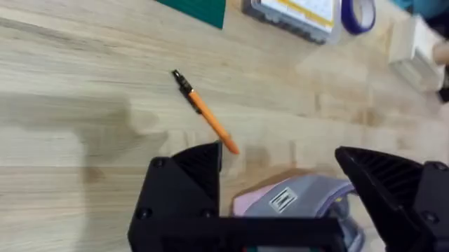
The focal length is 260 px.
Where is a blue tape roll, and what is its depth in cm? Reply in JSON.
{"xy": [358, 26], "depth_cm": 51.8}
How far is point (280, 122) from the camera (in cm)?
43.0
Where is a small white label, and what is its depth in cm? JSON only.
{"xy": [284, 199], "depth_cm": 35.8}
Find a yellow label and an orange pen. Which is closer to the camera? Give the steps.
Yellow label: pixel (309, 14), depth: about 41.2 cm
Orange pen: pixel (191, 94), depth: about 32.9 cm
Compare the depths: 32.9 < 41.2
Answer: orange pen
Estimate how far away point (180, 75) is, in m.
0.322
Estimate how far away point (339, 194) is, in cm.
35.5
